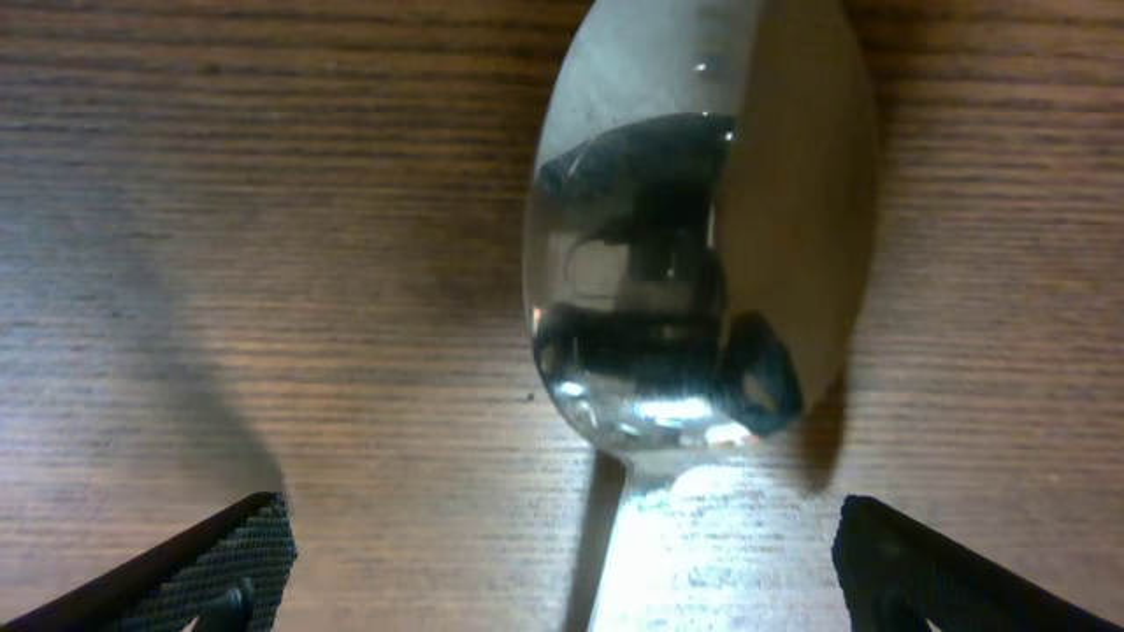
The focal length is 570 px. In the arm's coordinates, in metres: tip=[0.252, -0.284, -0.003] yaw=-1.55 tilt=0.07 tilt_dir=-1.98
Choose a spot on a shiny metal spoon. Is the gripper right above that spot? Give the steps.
Shiny metal spoon: pixel (699, 236)
Where the gripper would land: (553, 494)
Offset right in the image ≈ 0.017 m
Offset up in the image ≈ 0.052 m
Image right, in the arm's axes = (cos(yaw), sin(yaw)) = (cos(-1.55), sin(-1.55)) = (0.021, -1.000)
Image up, in the arm's axes = (-sin(yaw), cos(yaw)) = (1.000, 0.021)
Move = offset right × image right + offset up × image up = 0.017 × (0.021, -1.000) + 0.052 × (1.000, 0.021) = (0.052, -0.016) m
Goal = tip + move = (0.252, -0.284) + (0.052, -0.016) = (0.304, -0.300) m
Distance to move = √(0.052² + (-0.016)²) = 0.054 m
Lined up (within 0.02 m)? 0.054 ≥ 0.02, so no
